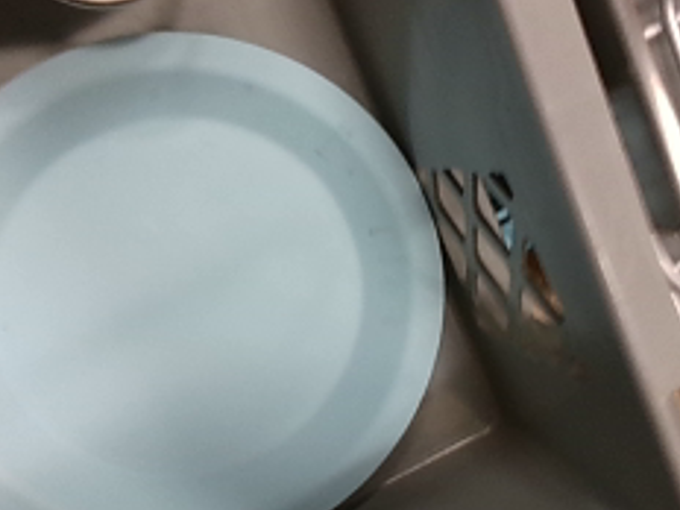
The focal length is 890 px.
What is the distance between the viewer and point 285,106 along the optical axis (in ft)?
0.915

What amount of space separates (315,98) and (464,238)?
0.063 m

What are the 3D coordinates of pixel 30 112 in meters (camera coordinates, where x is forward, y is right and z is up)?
(0.265, -0.089, 0.041)

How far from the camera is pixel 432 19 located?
0.726 ft

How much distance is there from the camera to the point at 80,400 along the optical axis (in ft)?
0.937

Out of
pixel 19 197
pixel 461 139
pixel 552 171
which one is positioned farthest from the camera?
pixel 19 197

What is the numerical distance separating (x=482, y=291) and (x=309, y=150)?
7.1 cm

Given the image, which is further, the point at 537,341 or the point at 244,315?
the point at 244,315

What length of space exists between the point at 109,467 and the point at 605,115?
0.619 ft

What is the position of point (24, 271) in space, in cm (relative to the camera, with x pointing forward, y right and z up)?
(27.9, -9.6, -0.5)

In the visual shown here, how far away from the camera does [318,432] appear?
0.971 feet

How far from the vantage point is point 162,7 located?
0.914 feet

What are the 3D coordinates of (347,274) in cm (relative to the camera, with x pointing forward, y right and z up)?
(29.6, 0.2, -0.6)

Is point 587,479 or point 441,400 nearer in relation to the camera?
point 587,479

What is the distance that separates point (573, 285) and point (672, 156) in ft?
0.120

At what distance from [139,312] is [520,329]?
119 mm

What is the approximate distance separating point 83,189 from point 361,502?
13.9cm

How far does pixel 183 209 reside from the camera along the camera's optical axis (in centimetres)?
28.5

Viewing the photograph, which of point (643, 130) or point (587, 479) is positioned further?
point (587, 479)

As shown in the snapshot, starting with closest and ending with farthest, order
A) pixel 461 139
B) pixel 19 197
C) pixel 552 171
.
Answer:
pixel 552 171 < pixel 461 139 < pixel 19 197

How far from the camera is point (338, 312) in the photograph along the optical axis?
0.297m

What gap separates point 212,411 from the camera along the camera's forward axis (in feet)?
0.962

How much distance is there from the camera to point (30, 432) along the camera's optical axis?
28.0 centimetres
